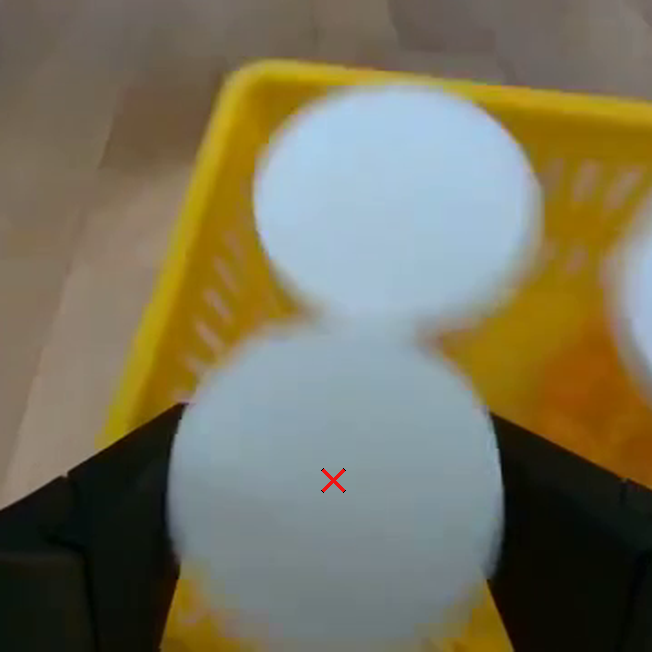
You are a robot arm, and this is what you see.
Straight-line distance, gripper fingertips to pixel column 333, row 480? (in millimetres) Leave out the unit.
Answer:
31
